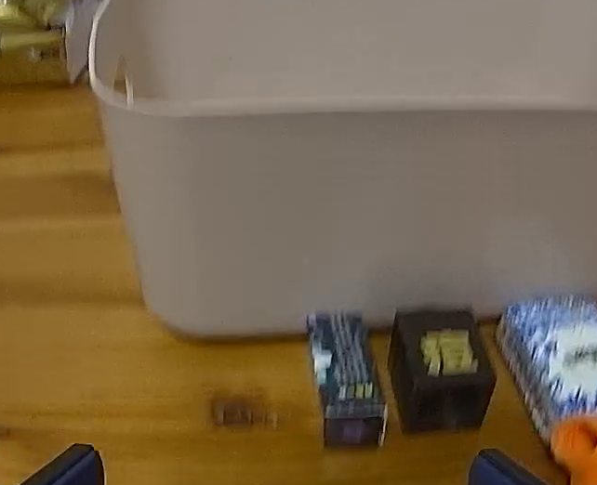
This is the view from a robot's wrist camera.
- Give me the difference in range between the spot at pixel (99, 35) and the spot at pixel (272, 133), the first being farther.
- Approx. 2.4 in.
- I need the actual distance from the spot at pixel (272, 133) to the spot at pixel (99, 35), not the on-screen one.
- Approx. 4.4 in.
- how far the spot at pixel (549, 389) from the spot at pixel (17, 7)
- Approx. 18.4 in.
